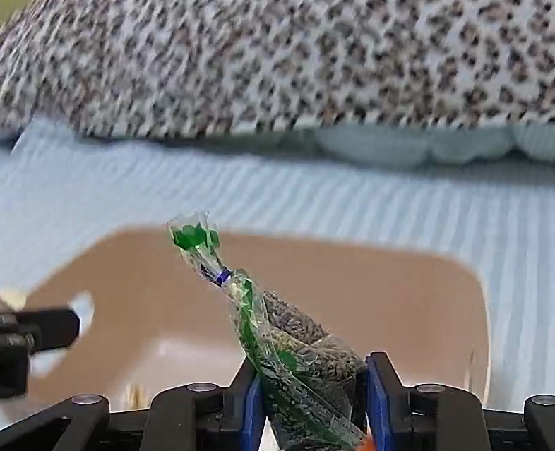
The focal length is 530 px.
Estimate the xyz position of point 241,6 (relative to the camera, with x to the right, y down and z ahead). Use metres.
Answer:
(-0.057, -0.323, 0.733)

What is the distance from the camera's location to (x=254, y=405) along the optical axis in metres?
0.099

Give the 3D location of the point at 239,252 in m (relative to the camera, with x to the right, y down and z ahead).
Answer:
(-0.029, 0.021, 0.406)

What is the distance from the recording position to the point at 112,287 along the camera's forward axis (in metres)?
0.423

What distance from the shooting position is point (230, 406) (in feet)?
0.311

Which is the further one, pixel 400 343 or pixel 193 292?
pixel 193 292

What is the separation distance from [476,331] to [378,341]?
10.5cm

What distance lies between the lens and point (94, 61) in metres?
0.860

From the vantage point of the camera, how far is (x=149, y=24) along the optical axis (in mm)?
816

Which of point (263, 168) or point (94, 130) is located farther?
point (94, 130)

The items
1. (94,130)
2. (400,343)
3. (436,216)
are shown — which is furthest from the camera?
(94,130)

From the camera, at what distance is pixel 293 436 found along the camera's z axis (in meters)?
0.121

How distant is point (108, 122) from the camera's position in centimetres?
88.5

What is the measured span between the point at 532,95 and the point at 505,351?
36.5 centimetres

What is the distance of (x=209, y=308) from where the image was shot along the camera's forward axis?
0.437 m

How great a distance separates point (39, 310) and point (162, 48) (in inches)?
27.69

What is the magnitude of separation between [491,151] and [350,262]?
1.542 feet

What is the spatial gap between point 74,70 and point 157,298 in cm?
60.6

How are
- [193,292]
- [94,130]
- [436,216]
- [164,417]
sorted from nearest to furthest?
1. [164,417]
2. [193,292]
3. [436,216]
4. [94,130]

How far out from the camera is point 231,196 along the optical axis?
2.307 ft

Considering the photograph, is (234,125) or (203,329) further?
(234,125)

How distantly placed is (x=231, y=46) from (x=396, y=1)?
0.251 metres

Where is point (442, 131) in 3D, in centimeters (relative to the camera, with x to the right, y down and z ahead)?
(23.1, -13.4, 71.1)
